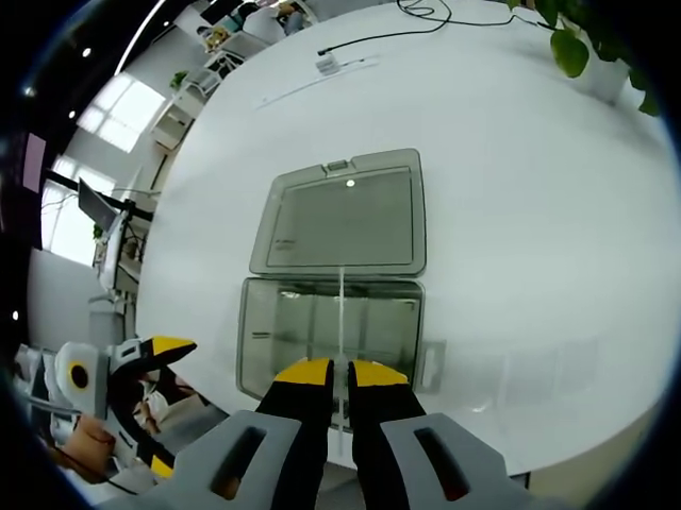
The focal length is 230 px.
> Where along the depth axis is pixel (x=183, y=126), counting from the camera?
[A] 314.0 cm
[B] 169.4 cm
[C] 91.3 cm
A
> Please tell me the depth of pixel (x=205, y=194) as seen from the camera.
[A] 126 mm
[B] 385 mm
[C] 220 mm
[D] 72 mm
B
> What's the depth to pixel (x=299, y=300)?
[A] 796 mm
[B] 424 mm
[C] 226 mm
C
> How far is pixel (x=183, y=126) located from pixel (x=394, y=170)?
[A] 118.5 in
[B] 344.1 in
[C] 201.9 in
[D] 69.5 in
C
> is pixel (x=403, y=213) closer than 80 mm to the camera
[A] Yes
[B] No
B
